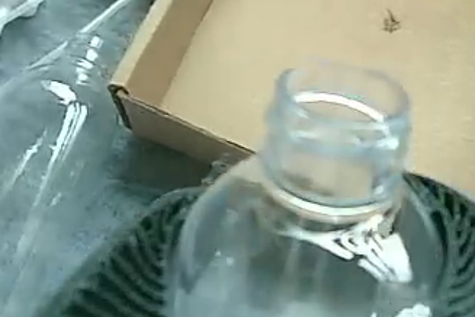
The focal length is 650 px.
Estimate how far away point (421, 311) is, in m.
0.10
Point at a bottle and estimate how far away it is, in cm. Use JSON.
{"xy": [308, 265], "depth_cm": 9.9}
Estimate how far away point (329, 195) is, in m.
0.10
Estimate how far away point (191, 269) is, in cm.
9.9
